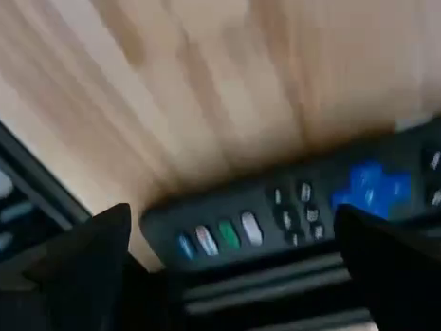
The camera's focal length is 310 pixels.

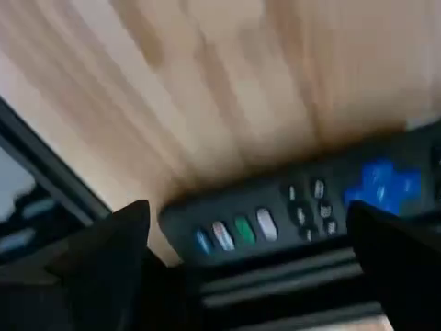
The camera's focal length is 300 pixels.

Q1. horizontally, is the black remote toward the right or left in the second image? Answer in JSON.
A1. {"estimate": "right"}

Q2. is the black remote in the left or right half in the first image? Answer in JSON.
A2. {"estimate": "right"}

